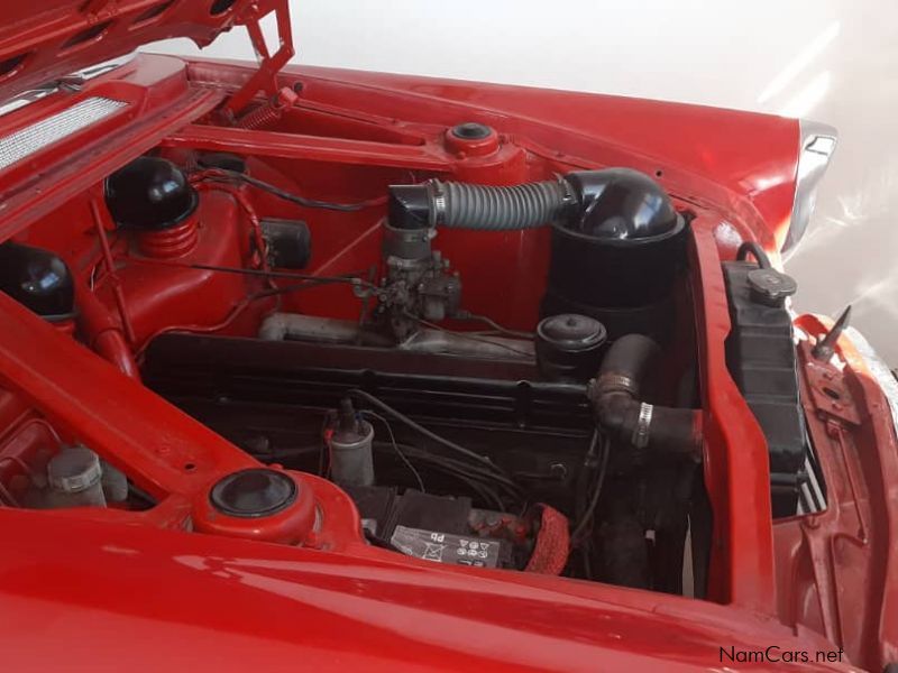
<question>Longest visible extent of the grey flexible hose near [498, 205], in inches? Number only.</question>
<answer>7.8</answer>
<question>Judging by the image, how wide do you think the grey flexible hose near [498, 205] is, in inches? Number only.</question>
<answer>2.6</answer>
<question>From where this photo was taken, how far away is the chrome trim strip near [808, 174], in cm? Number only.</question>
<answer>222.8</answer>
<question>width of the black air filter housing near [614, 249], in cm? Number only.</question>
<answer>20.2</answer>
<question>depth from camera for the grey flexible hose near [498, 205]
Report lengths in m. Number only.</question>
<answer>1.935</answer>
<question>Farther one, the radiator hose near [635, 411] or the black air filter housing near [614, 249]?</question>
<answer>black air filter housing</answer>
